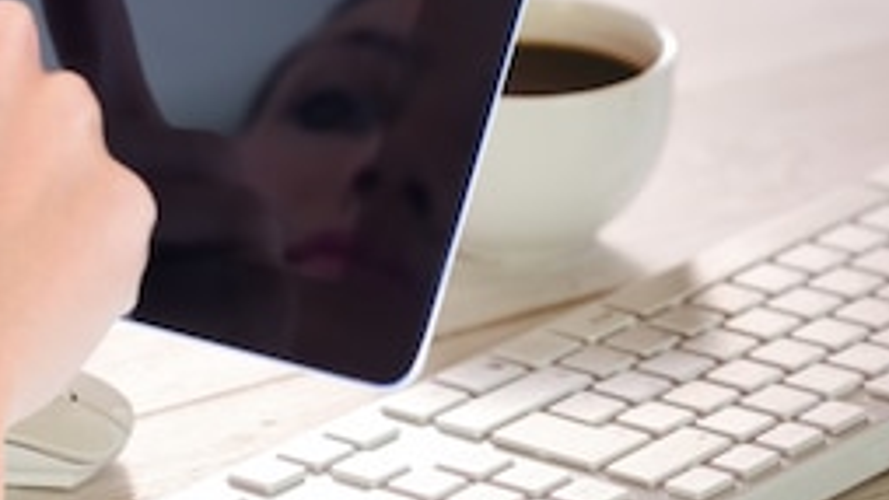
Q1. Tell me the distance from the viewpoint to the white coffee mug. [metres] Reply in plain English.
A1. Looking through the camera, the white coffee mug is about 1.27 metres away.

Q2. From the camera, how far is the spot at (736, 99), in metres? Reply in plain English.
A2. The camera sees the spot at (736, 99) at a depth of 1.43 metres.

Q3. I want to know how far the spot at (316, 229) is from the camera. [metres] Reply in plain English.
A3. The spot at (316, 229) has a depth from the camera of 1.04 metres.

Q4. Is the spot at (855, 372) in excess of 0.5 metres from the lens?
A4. yes

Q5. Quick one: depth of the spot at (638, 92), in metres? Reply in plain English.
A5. Seen from the camera, the spot at (638, 92) lies at a depth of 1.28 metres.

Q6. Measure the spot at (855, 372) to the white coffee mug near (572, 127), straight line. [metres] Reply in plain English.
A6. A string stretched from the spot at (855, 372) to the white coffee mug near (572, 127) would measure 0.13 metres.

